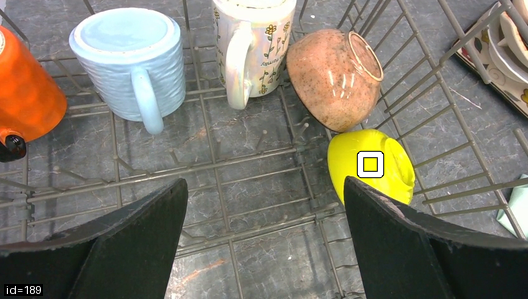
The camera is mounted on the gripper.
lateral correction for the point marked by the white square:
right
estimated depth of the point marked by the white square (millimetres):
265
